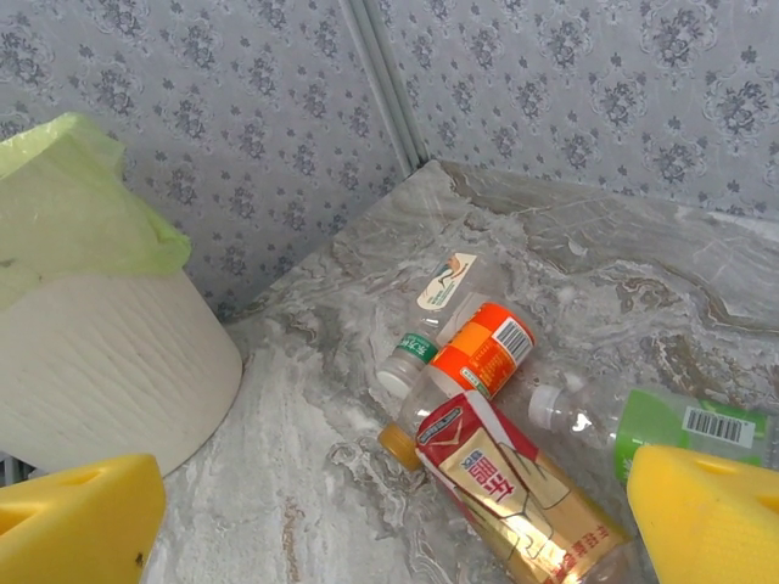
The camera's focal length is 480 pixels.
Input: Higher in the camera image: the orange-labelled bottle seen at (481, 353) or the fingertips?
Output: the orange-labelled bottle seen at (481, 353)
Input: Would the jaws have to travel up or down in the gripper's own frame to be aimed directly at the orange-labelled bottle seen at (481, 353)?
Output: down
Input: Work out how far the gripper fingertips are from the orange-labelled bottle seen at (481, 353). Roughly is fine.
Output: approximately 29 cm
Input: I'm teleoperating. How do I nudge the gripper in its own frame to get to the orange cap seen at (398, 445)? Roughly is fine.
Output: 1 cm to the right; 19 cm down; 21 cm forward
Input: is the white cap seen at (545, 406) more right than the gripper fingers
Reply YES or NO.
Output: YES
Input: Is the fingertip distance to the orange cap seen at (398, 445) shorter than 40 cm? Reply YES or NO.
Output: YES
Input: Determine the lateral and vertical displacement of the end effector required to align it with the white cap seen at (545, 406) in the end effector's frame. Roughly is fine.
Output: 11 cm to the right; 15 cm down
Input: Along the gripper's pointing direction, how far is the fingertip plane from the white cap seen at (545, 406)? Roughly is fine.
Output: approximately 20 cm
